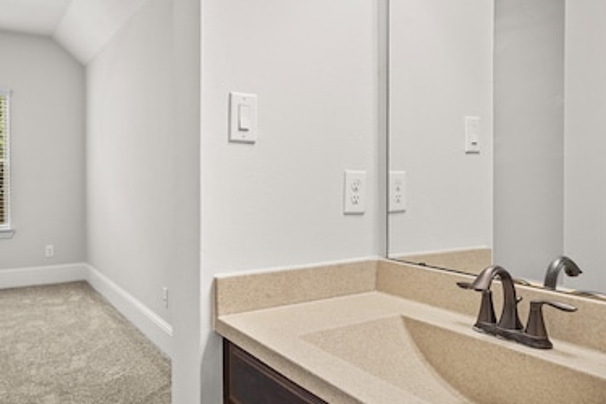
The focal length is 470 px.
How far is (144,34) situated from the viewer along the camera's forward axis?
3.20 metres

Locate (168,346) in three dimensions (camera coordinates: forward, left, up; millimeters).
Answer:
(2956, 871, -928)

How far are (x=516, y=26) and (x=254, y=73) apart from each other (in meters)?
0.71

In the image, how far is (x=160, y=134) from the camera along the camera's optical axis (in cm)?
300

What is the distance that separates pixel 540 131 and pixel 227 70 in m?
0.81

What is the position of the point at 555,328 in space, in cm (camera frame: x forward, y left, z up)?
(119, -55, -28)

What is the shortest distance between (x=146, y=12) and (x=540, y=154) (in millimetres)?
2799

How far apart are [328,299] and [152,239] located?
2.09m

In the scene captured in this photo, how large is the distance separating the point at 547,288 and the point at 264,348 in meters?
0.68

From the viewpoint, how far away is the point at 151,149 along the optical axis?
318 cm

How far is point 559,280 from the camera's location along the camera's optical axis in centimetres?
122

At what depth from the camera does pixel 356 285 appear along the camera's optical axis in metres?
1.54

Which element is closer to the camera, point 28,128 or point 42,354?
point 42,354

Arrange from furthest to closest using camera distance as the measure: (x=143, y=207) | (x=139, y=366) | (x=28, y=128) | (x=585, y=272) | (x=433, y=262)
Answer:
1. (x=28, y=128)
2. (x=143, y=207)
3. (x=139, y=366)
4. (x=433, y=262)
5. (x=585, y=272)

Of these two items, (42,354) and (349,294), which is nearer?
(349,294)

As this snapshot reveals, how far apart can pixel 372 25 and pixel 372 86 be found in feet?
0.65

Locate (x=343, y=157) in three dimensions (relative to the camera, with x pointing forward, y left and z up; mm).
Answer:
(1512, -116, 141)

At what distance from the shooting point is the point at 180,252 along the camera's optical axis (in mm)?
1301

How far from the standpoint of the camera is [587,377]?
1000mm

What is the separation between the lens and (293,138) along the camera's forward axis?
1376mm

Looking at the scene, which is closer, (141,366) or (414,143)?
(414,143)

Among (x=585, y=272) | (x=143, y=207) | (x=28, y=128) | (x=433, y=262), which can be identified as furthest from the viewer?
(x=28, y=128)

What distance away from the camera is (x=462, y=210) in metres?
1.47
